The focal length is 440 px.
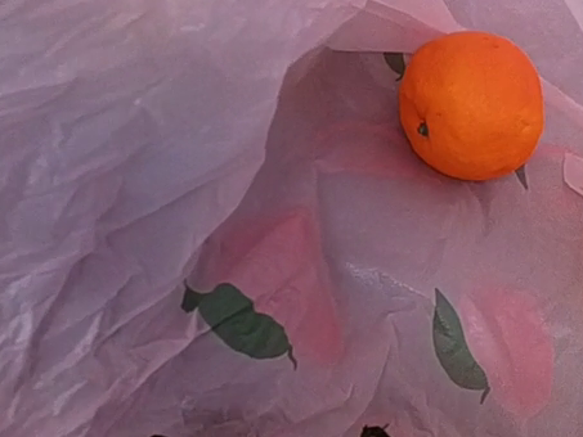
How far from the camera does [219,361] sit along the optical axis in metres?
0.132

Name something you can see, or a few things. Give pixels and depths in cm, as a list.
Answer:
- orange fruit [471, 106]: 13.9 cm

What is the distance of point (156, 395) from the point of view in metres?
0.121

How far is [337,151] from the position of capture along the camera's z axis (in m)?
0.172

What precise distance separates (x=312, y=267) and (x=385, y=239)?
29 millimetres

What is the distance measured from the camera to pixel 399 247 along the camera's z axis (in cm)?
15.7

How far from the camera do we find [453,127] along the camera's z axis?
14.6 centimetres

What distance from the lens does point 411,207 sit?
0.167m

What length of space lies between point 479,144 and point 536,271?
6.4 cm

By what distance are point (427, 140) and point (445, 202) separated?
2.8cm

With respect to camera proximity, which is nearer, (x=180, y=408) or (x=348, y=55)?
(x=180, y=408)

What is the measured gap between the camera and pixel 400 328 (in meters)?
0.146

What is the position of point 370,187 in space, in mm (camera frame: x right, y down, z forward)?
(30, -12, 167)

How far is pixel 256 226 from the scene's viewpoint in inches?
5.88

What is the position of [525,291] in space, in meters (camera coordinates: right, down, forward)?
(0.097, 0.030, 0.161)

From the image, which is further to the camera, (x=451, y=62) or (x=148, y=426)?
(x=451, y=62)

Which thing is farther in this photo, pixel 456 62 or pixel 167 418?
pixel 456 62

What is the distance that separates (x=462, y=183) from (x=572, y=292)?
0.070 metres
